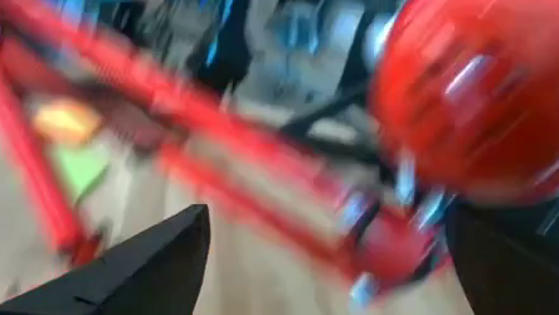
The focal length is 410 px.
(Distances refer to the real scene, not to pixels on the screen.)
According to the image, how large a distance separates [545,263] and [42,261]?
400 mm

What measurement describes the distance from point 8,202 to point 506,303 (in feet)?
1.514

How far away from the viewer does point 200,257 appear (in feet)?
0.332

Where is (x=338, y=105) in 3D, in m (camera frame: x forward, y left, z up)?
(0.736, -0.107, 0.095)

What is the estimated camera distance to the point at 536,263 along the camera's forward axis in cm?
7.1

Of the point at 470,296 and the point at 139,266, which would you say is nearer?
the point at 139,266

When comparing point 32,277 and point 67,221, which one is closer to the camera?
point 67,221

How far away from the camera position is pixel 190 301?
94 mm

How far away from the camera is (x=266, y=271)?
448mm

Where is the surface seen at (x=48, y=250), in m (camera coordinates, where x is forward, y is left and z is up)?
(0.381, 0.211, -0.085)

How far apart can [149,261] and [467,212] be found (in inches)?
2.83

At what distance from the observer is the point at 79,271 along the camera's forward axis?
7.1 cm

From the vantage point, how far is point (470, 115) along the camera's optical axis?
0.110 m

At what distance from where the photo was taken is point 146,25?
310.5 centimetres

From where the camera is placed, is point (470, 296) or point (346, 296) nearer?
point (470, 296)

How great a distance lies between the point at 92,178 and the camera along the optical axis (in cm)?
48.1
